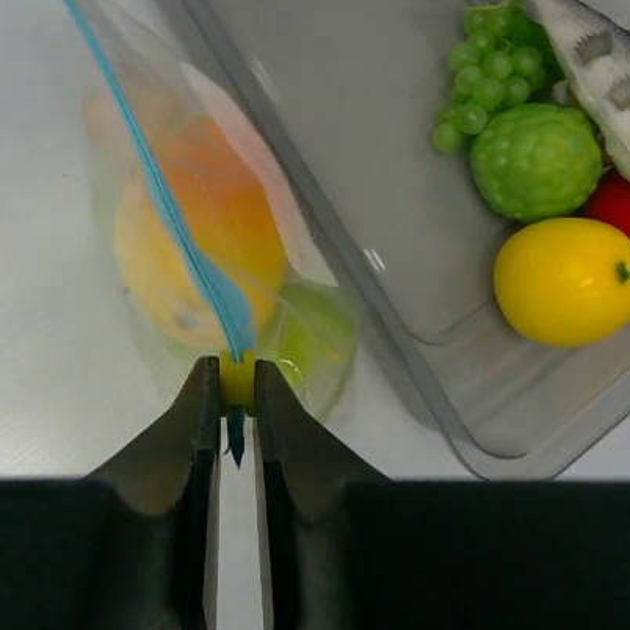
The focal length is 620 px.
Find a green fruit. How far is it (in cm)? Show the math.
Position in the image: (536, 154)
Opposite edges: (526, 106), (547, 216)
Size in pixels = √((547 − 526)² + (216 − 106)²) = 112 px
Actual size ≈ 6.8 cm
Depth = focal length × actual size ÷ size in pixels = 620 × 6.8 ÷ 112 = 37.6 cm
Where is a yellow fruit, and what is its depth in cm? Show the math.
Position in the image: (568, 278)
Opposite edges: (569, 218), (569, 347)
Size in pixels = 347 − 218 = 129 px
Actual size ≈ 7.6 cm
Depth = focal length × actual size ÷ size in pixels = 620 × 7.6 ÷ 129 = 36.5 cm
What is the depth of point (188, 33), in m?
0.382
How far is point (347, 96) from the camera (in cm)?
40.4
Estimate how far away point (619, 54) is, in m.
0.350
